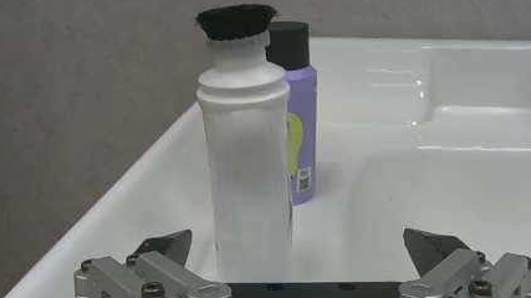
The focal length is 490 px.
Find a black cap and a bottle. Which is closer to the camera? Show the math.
Black cap: at (287, 50), depth ≈ 30.7 cm
Bottle: at (243, 93), depth ≈ 19.7 cm
Comparison: 19.7 < 30.7
Closer: bottle
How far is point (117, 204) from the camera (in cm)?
26.6
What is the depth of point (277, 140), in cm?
21.2
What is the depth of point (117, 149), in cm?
63.8
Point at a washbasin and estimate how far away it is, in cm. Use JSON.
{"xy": [466, 139], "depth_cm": 45.4}
